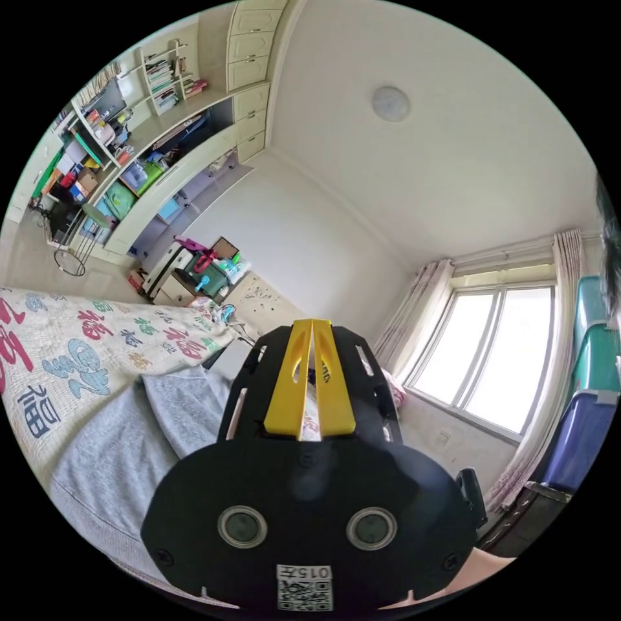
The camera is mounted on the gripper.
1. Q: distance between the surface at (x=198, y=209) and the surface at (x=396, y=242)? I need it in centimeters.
344 centimetres
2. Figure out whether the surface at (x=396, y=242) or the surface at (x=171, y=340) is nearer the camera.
the surface at (x=171, y=340)
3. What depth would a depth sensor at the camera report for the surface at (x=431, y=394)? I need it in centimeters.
174 centimetres
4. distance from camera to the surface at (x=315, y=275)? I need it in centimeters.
273 centimetres
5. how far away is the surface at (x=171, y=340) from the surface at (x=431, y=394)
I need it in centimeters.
241 centimetres
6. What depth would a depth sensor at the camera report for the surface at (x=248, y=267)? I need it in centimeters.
248 centimetres
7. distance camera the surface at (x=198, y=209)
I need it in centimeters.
230 centimetres
